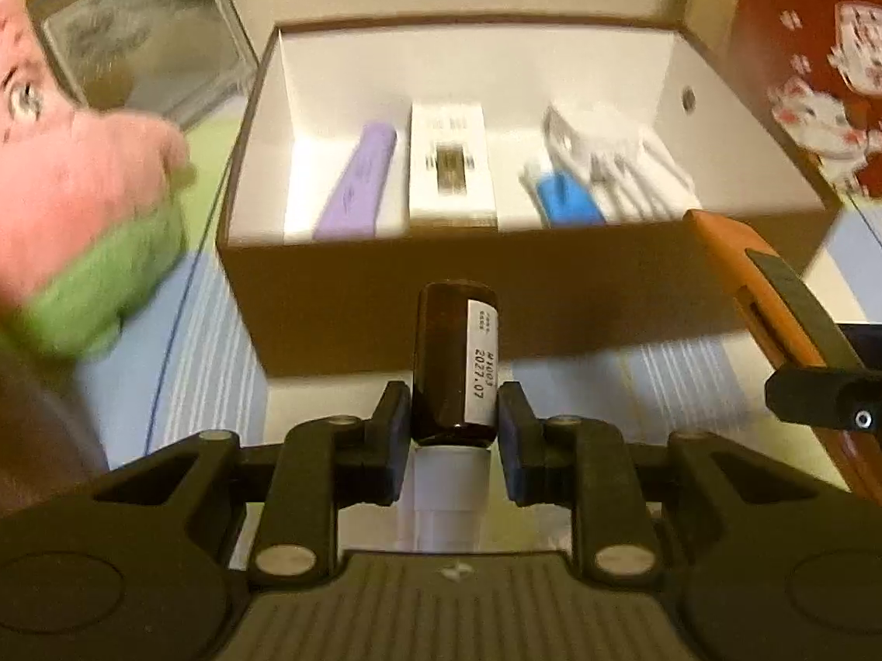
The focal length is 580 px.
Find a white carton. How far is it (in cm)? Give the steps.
Location: (451, 165)
Opposite edges: (409, 165), (488, 165)
Size in the image = 488 - 409 = 79 px
Physical size ~ 5.7 cm
Distance = focal length * physical size / size in the image = 580 * 5.7 / 79 = 41.8 cm
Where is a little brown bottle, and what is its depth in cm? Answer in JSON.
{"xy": [455, 363], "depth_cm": 14.6}
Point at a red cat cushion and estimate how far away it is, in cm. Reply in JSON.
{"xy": [853, 64], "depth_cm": 39.0}
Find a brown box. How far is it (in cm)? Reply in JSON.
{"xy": [395, 297], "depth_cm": 27.7}
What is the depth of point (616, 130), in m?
0.439
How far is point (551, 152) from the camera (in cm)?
44.7
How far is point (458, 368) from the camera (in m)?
0.145
